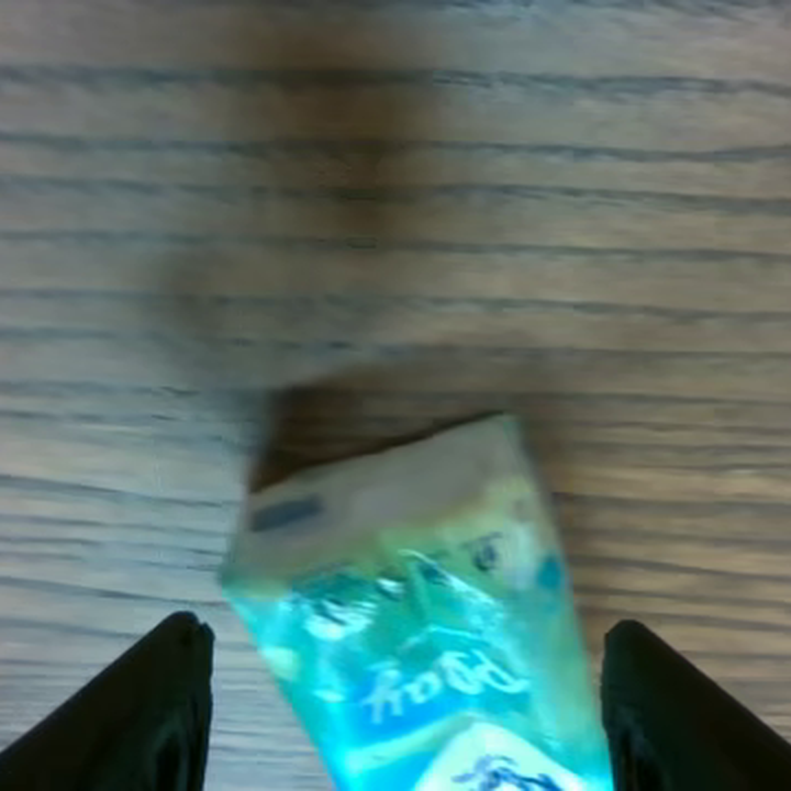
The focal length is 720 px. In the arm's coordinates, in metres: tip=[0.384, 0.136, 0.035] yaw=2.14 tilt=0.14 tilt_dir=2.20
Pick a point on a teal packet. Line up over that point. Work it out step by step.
Teal packet: pixel (396, 581)
Where the gripper would land: (417, 610)
Offset right in the image ≈ -0.002 m
Offset up in the image ≈ 0.004 m
Image right, in the arm's axes = (cos(yaw), sin(yaw)) = (cos(2.14), sin(2.14)) = (-0.539, 0.842)
Image up, in the arm's axes = (-sin(yaw), cos(yaw)) = (-0.842, -0.539)
Move = offset right × image right + offset up × image up = -0.002 × (-0.539, 0.842) + 0.004 × (-0.842, -0.539) = (-0.002, -0.004) m
New position = tip + move = (0.384, 0.136) + (-0.002, -0.004) = (0.382, 0.132) m
Distance to move = √((-0.002)² + (-0.004)²) = 0.004 m
Lined up already (within 0.02 m)? 0.004 < 0.02, so yes
